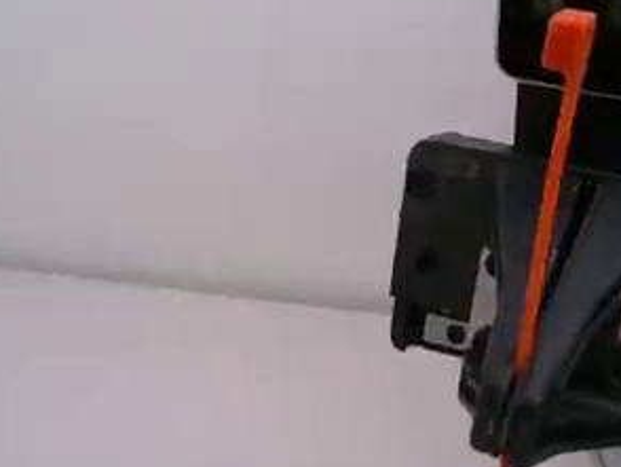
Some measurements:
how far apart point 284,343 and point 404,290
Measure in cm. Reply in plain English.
The real-world distance between point 284,343 and point 404,290 is approximately 68.2 centimetres.
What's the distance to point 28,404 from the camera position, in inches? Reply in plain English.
From the lens, point 28,404 is about 30.1 inches away.
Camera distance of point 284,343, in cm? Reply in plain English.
Point 284,343 sits 90.4 centimetres from the camera.
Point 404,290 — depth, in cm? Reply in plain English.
The estimated depth of point 404,290 from the camera is 23.3 centimetres.
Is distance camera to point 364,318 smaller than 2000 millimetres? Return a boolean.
true
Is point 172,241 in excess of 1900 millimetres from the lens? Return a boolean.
false
